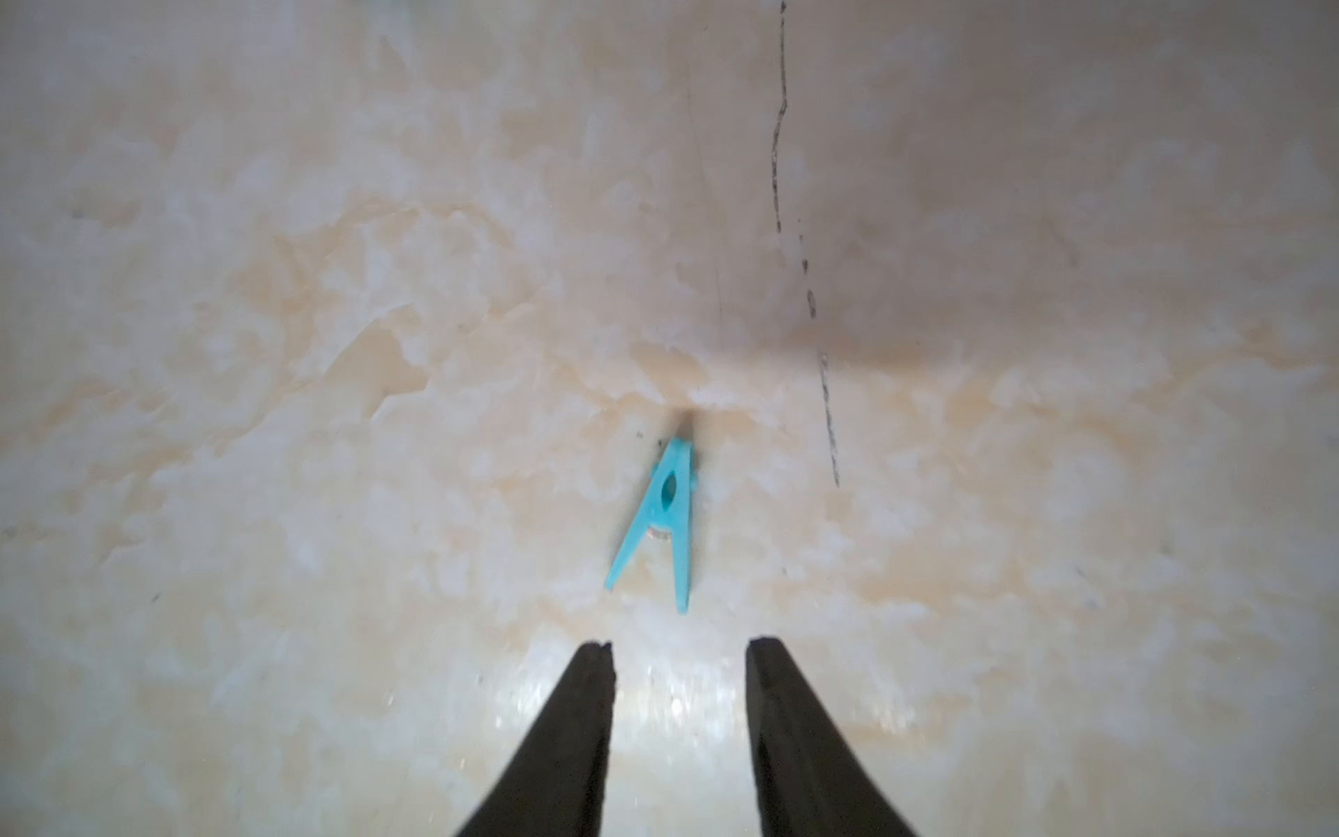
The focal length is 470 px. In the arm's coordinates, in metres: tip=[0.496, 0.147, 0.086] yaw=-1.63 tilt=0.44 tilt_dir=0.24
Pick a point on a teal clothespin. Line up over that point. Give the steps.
Teal clothespin: at (667, 503)
Spot straight below the gripper: (702, 552)
Gap right in the picture: about -0.012 m
Gap up in the picture: about 0.018 m
Picture right, in the arm's axes = (cos(yaw), sin(yaw)) = (cos(-1.63), sin(-1.63)) = (-0.059, -0.998)
Picture up, in the arm's axes = (-sin(yaw), cos(yaw)) = (0.998, -0.059)
Move = gap right * picture right + gap up * picture up = -0.012 * (-0.059, -0.998) + 0.018 * (0.998, -0.059) = (0.019, 0.011) m
Target = tip + move = (0.496, 0.147) + (0.019, 0.011) = (0.515, 0.158) m
Distance to move = sqrt(0.019^2 + 0.011^2) = 0.022 m
Lined up to begin with (within 0.02 m)? 0.022 >= 0.02, so no
